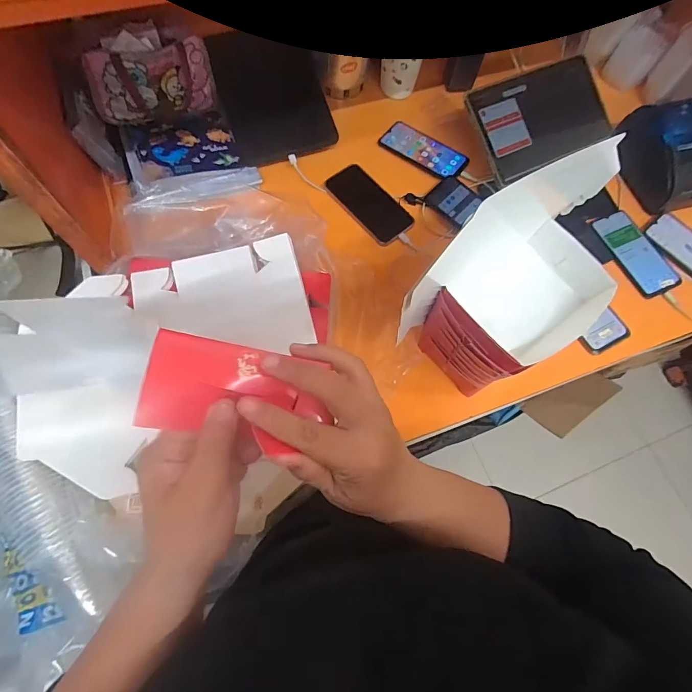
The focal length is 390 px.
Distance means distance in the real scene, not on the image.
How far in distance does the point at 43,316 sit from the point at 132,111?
0.377 meters

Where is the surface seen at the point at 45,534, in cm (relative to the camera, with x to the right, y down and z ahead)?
(-32.6, 20.5, 41.9)

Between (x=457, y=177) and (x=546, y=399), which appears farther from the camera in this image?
(x=546, y=399)

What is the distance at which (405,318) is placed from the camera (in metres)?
0.441

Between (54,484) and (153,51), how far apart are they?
2.018 feet

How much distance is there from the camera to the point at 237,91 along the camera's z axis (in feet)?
2.211

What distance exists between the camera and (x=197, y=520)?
221 millimetres

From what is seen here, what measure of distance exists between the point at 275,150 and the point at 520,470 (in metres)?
1.519

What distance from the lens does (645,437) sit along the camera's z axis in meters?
1.376

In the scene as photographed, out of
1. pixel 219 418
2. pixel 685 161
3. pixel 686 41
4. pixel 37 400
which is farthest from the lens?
pixel 686 41

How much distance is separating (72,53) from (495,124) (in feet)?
2.239

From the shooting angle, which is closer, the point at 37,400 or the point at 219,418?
the point at 219,418

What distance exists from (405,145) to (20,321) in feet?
2.196

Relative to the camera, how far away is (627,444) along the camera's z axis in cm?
140.3

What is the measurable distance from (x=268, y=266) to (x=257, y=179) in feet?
0.734

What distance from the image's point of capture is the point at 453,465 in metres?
1.303

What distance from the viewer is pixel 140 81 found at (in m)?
0.597

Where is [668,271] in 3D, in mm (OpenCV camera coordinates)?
(540, -125, 647)

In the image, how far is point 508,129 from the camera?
644 millimetres

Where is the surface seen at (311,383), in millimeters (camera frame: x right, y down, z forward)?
(-21, 23, 239)

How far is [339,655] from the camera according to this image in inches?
13.40

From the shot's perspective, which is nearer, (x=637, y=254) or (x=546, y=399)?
(x=637, y=254)

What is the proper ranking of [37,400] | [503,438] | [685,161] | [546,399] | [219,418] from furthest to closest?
[503,438]
[546,399]
[685,161]
[37,400]
[219,418]
